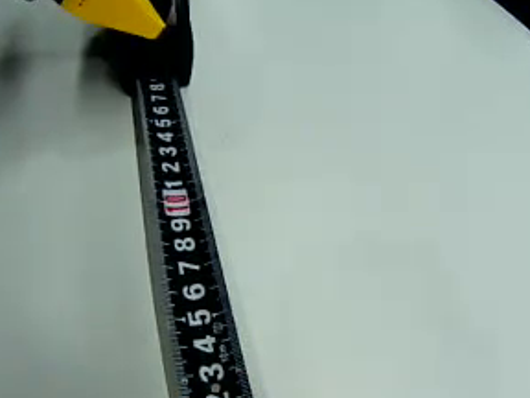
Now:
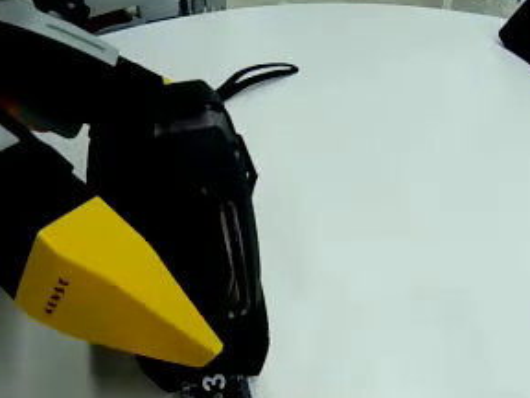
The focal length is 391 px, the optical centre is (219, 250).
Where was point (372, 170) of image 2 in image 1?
[286, 7]
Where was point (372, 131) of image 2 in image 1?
out of view
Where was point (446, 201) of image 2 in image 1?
[339, 26]
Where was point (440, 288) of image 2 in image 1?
[322, 62]
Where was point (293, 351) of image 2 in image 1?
[211, 79]
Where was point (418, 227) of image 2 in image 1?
[312, 34]
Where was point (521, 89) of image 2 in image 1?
out of view
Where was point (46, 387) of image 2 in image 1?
[45, 106]
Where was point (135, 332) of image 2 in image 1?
[117, 5]
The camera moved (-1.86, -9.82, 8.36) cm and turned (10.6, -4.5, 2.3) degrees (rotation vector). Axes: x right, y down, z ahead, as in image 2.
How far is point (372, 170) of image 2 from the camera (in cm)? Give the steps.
Same point in image 1: (286, 7)
Lens distortion: too large to triangulate
Depth ≈ 20.6 cm
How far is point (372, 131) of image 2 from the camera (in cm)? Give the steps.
Same point in image 1: out of view, so can't triangulate
Depth ≈ 23.0 cm
